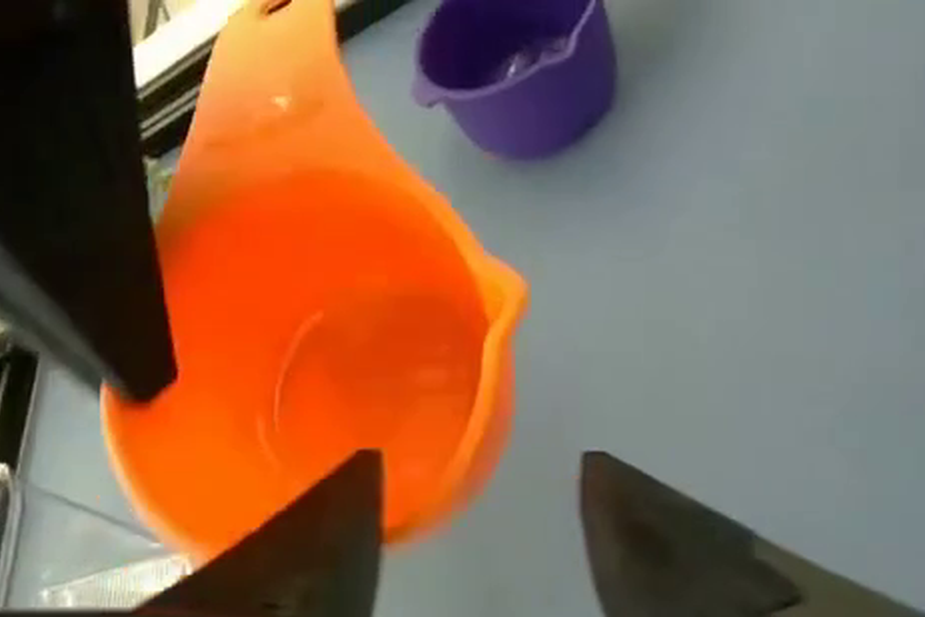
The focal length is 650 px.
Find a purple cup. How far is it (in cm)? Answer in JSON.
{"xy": [496, 42], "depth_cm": 31.0}
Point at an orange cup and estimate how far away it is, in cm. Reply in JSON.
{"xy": [346, 306], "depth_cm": 15.1}
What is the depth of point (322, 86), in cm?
12.5
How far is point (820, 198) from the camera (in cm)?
22.8
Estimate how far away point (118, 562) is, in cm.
33.4
